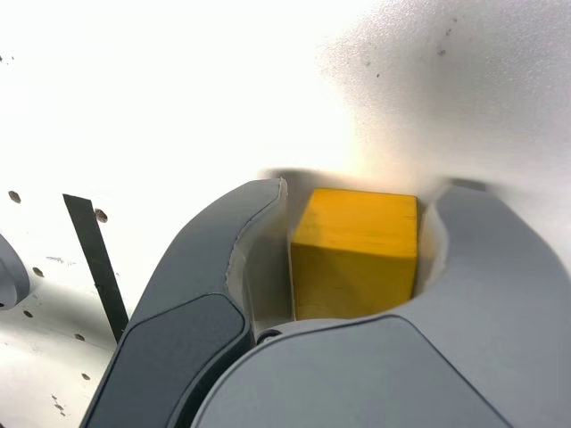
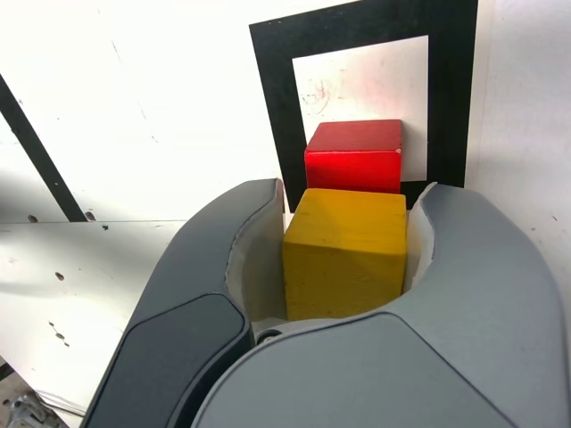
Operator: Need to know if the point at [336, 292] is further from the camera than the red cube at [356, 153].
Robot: no
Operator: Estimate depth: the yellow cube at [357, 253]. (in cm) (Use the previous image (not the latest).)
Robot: 10.9
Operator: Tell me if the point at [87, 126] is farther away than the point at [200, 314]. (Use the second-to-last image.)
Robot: yes
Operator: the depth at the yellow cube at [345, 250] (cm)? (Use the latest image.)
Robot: 11.0
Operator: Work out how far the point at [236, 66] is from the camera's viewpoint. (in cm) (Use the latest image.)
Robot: 17.6
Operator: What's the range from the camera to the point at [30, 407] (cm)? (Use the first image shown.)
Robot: 42.4
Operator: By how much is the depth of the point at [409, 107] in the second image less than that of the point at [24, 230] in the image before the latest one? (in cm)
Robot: 6.3
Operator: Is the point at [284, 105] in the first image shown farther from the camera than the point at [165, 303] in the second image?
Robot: yes
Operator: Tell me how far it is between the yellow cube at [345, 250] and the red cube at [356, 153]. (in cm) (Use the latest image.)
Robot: 4.9
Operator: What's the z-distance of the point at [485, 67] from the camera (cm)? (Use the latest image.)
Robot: 14.9
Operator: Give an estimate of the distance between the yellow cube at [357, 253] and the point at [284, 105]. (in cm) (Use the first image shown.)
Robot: 6.3
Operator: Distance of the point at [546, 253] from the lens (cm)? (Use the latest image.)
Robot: 18.8
